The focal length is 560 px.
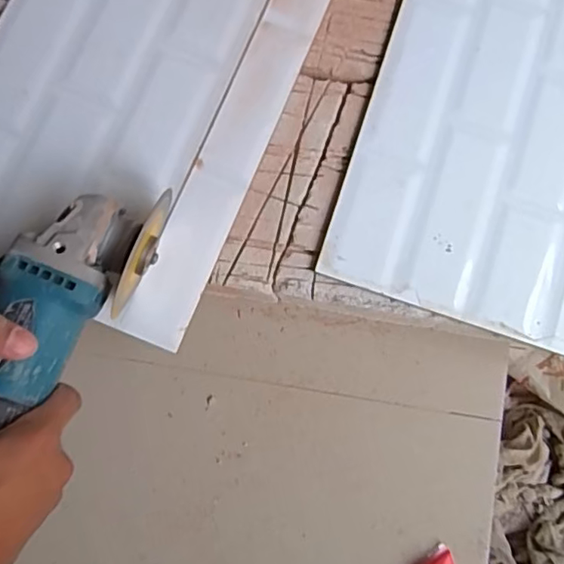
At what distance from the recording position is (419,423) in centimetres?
51.6

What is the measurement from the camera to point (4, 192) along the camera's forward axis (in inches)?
17.41

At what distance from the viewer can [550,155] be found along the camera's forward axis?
0.470m

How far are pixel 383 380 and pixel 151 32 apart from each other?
0.364 m

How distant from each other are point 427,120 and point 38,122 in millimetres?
322

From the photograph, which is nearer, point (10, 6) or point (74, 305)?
point (74, 305)

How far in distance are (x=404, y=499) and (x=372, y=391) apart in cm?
10.1

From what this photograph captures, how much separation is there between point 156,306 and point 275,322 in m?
0.126

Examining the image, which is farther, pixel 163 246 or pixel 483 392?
pixel 483 392

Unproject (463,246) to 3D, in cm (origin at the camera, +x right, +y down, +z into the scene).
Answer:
(15.1, -2.9, 46.0)

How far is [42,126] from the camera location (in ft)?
1.478

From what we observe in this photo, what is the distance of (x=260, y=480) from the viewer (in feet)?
1.650

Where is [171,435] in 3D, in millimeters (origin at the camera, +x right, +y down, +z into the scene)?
(-100, 139, 504)

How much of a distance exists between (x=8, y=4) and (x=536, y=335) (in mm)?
518

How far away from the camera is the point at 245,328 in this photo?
519mm

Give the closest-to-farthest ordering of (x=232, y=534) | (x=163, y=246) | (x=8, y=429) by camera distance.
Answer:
(x=8, y=429) → (x=163, y=246) → (x=232, y=534)

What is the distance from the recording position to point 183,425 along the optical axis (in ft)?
1.661

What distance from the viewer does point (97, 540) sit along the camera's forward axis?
48.7 cm

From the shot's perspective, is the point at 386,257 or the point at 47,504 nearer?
the point at 47,504

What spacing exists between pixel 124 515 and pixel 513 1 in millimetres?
567

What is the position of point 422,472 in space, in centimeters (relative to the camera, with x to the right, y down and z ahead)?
(12.9, 17.5, 51.1)

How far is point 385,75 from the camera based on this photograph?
481 millimetres

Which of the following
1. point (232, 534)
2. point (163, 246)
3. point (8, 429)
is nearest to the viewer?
point (8, 429)
